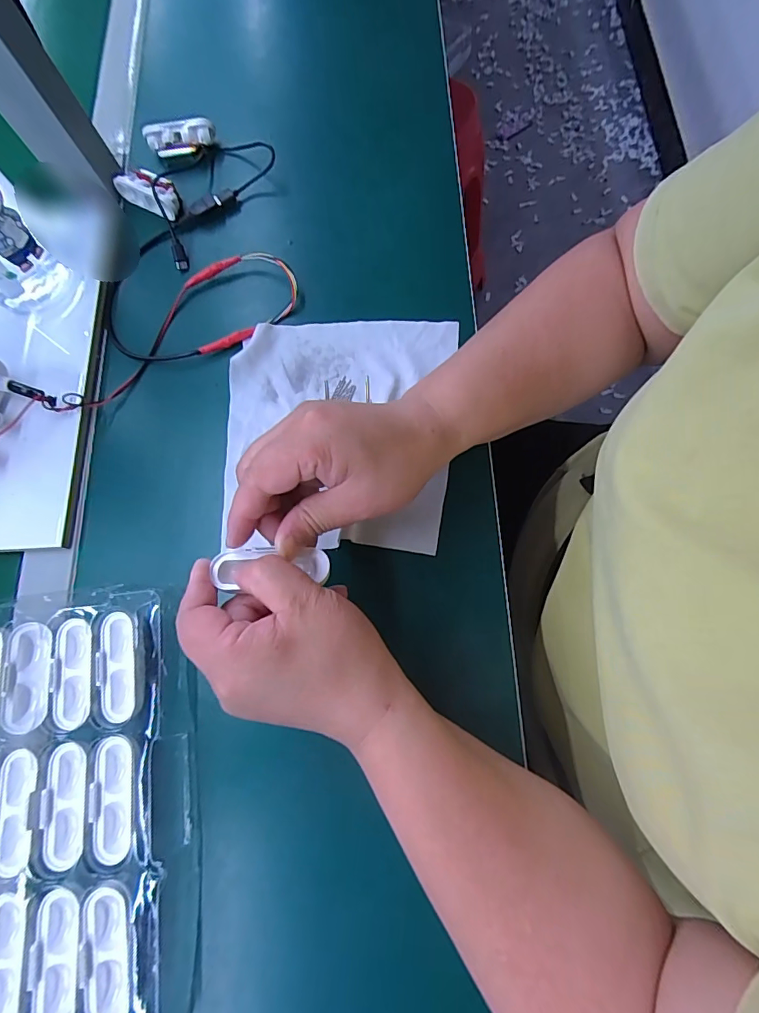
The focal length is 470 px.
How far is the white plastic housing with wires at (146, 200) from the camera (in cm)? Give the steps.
Edges: (113, 178), (181, 207)
Real size ≈ 6.4 cm
Size in pixels = √((181 − 113)² + (207 − 178)²) = 74 px
Distance = focal length × real size / size in pixels = 470 × 6.4 / 74 = 40.6 cm
